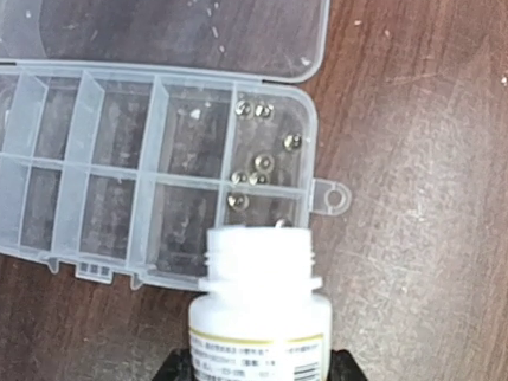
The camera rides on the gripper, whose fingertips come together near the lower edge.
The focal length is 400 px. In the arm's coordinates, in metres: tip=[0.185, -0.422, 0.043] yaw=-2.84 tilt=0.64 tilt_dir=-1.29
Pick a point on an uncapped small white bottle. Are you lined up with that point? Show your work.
Uncapped small white bottle: at (258, 307)
Where the gripper would land if it went straight down: (259, 371)
Error right in the picture ≈ -0.001 m
Error up in the picture ≈ 0.020 m
Picture right, in the arm's axes = (cos(yaw), sin(yaw)) = (cos(-2.84), sin(-2.84)) = (-0.955, -0.297)
Picture up, in the arm's axes = (-sin(yaw), cos(yaw)) = (0.297, -0.955)
Move = error right × picture right + error up × picture up = -0.001 × (-0.955, -0.297) + 0.020 × (0.297, -0.955) = (0.007, -0.019) m
Target = tip + move = (0.185, -0.422) + (0.007, -0.019) = (0.192, -0.441) m
Length of the move = √(0.007² + (-0.019)²) = 0.02025 m
Lined up (within 0.02 m)? 0.02025 ≥ 0.02, so no
